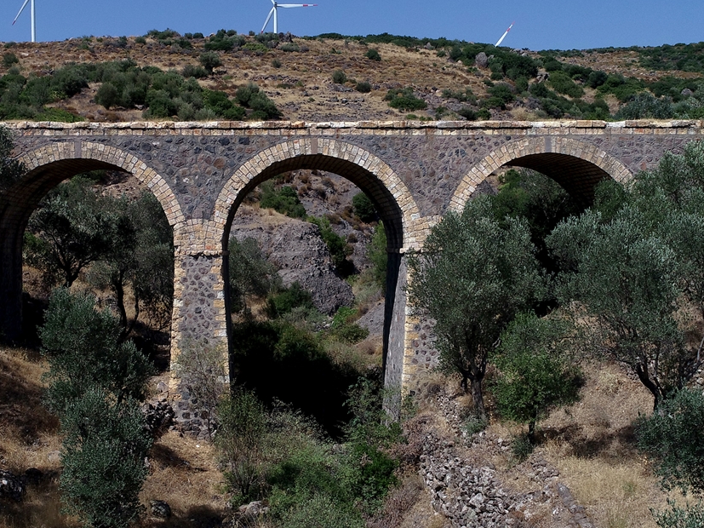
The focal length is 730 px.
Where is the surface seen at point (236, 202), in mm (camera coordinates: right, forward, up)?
(-2453, 15370, 1307)

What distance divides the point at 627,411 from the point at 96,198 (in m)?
18.1

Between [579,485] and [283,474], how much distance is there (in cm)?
572

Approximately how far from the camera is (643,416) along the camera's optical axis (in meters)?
9.91

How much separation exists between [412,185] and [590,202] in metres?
5.12

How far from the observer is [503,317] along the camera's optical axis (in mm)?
12736

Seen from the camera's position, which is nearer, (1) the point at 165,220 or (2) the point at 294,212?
(1) the point at 165,220

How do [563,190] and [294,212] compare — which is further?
[294,212]

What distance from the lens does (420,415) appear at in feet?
48.2

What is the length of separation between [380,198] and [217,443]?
6.51 m

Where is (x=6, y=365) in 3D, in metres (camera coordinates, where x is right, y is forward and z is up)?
(-7.21, 14.99, -2.12)

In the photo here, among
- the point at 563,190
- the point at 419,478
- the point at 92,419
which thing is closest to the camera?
the point at 92,419

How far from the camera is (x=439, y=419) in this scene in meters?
14.4

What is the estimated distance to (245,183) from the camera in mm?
15286

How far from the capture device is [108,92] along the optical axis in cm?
3553

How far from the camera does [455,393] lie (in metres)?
14.7

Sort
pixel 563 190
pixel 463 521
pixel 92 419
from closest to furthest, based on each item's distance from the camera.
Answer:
pixel 92 419, pixel 463 521, pixel 563 190

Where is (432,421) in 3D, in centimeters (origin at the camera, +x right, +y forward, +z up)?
(155, 1440, -307)

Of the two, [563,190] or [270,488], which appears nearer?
[270,488]

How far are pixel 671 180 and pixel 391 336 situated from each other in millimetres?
6710

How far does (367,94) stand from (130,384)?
112 ft

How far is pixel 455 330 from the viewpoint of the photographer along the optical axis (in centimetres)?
1250

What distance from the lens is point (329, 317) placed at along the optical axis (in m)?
28.2
